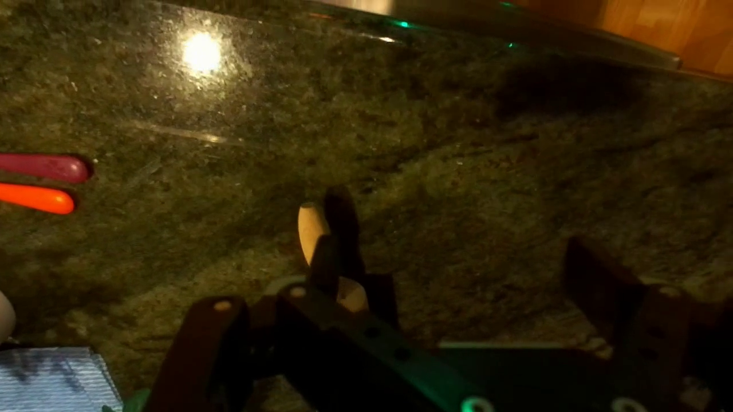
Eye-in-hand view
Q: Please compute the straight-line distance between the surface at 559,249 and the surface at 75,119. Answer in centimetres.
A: Close to 39.8 centimetres.
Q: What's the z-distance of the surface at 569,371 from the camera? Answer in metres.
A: I'd say 0.088 metres.
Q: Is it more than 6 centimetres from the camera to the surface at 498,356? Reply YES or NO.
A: YES
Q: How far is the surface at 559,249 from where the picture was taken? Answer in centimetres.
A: Its depth is about 35.1 centimetres.
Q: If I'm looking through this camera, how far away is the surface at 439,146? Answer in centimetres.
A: The surface at 439,146 sits about 31.6 centimetres away.
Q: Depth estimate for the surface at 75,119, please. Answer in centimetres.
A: About 32.1 centimetres from the camera.
